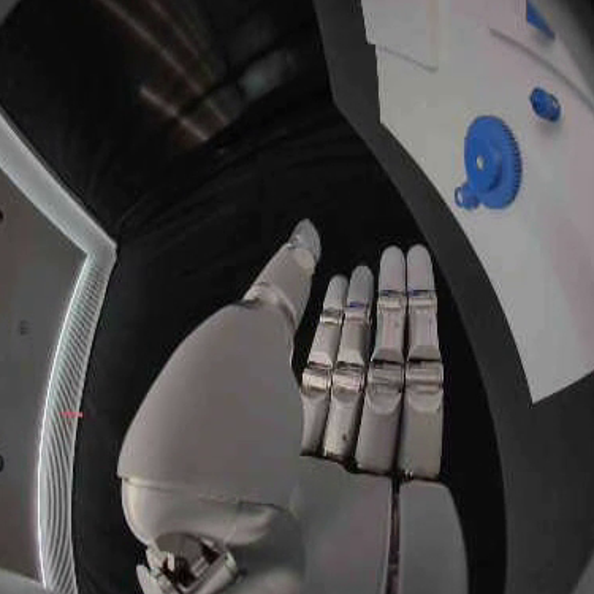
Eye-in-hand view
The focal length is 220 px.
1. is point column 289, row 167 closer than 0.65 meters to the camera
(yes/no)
no
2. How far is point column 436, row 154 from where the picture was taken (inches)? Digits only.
8.3
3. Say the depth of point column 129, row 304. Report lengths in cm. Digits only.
115.0
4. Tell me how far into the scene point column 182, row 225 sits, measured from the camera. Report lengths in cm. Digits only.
123.3
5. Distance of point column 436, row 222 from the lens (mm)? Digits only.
260
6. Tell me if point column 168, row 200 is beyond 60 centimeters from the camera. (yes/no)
yes
